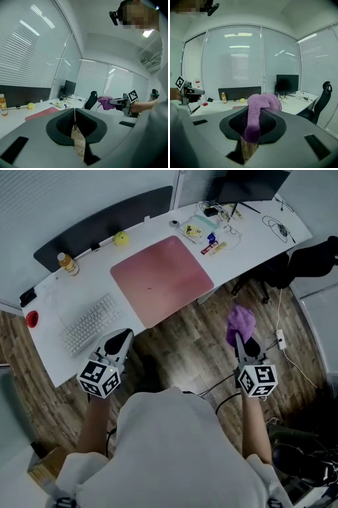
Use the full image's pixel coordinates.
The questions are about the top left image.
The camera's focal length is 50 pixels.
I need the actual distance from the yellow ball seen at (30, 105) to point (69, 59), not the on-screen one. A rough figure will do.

approximately 46 inches

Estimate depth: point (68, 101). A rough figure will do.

approximately 42 inches

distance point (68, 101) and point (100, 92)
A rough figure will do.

approximately 50 inches

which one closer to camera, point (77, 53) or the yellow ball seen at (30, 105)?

the yellow ball seen at (30, 105)

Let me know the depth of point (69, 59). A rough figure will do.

approximately 43 inches

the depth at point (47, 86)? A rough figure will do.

approximately 26 inches

